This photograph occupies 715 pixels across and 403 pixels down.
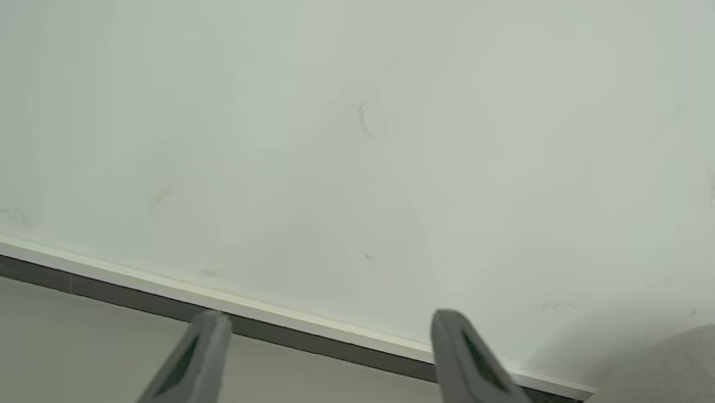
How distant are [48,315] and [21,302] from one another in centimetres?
4.2

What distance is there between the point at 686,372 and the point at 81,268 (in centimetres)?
76.7

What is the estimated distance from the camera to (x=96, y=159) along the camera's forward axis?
59.6 cm

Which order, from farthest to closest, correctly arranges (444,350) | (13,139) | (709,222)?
1. (709,222)
2. (13,139)
3. (444,350)

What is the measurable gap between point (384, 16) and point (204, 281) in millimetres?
410

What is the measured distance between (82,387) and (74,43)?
40.0 cm

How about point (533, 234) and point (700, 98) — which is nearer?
point (700, 98)

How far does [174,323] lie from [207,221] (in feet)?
0.591

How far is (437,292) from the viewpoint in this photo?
28.02 inches

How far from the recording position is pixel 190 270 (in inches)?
26.80

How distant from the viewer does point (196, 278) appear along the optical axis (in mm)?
686

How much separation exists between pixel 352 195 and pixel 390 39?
0.597 feet

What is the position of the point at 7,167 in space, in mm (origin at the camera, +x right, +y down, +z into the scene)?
(-435, -45, 596)

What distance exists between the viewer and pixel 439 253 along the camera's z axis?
0.680 m

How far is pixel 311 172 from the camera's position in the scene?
61.7 cm

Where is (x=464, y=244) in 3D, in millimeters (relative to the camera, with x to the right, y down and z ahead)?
(139, 57, 673)

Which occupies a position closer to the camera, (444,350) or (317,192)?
(444,350)

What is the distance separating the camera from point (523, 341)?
2.501ft

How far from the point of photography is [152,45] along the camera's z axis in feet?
1.773

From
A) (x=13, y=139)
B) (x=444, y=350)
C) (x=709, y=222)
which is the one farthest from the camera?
(x=709, y=222)

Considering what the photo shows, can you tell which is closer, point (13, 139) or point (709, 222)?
point (13, 139)

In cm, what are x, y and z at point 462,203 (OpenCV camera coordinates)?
(12.8, 0.4, 64.4)

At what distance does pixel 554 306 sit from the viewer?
73.1cm
